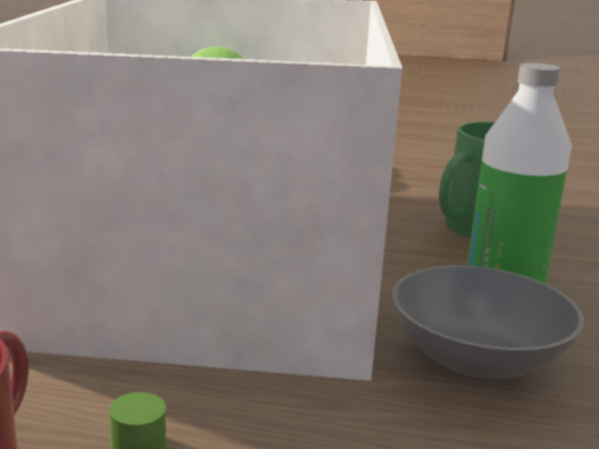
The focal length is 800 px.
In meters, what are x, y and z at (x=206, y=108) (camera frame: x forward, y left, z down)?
(0.502, 0.059, -0.073)

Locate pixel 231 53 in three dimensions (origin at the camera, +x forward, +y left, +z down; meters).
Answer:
(0.779, 0.067, -0.167)

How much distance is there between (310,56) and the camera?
0.879 m

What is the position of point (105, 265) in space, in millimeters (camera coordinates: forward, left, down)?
(545, 135, 28)

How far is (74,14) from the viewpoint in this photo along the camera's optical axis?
2.502ft

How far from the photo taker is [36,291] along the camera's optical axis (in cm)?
55.5

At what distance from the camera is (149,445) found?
18.18 inches

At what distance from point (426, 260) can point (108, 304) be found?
1.103 feet

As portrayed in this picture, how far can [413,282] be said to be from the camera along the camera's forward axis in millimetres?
632

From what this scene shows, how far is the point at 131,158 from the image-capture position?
1.693 feet

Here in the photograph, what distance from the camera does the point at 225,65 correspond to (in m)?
0.491

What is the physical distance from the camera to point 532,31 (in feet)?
7.885

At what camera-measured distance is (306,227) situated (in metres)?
0.528

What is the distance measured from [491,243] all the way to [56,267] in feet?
1.161

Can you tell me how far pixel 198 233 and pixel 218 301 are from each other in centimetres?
5.2
